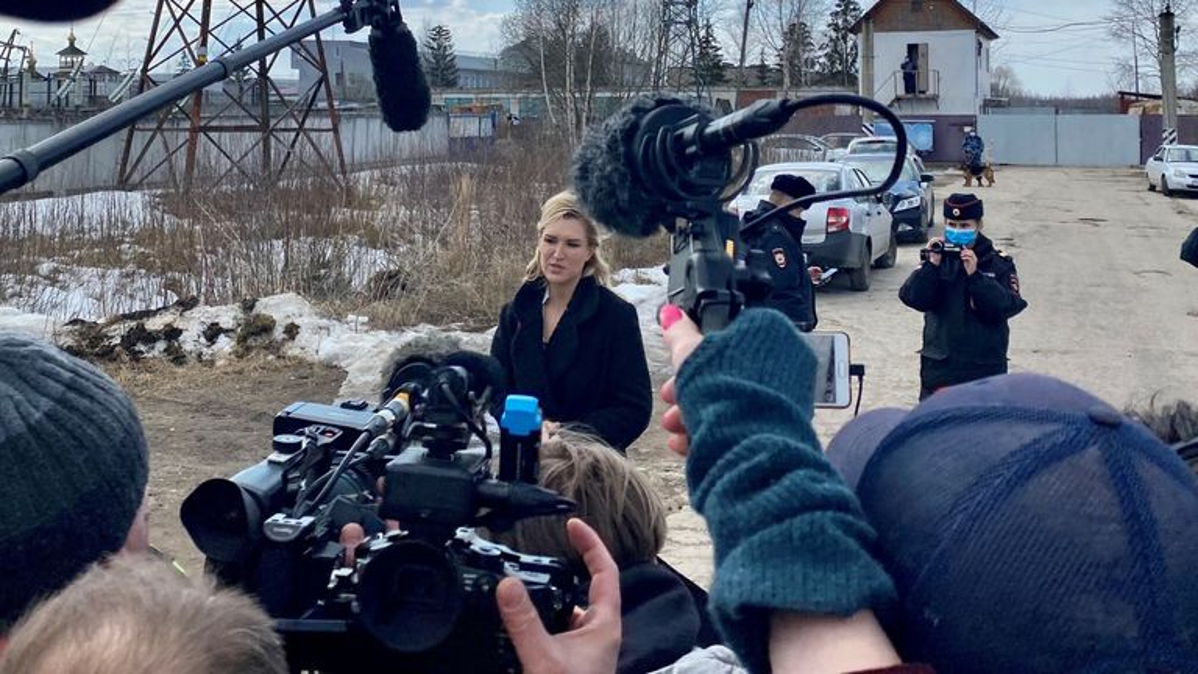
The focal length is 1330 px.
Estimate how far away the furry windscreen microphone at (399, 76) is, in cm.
355.3
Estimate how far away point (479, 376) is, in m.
2.40
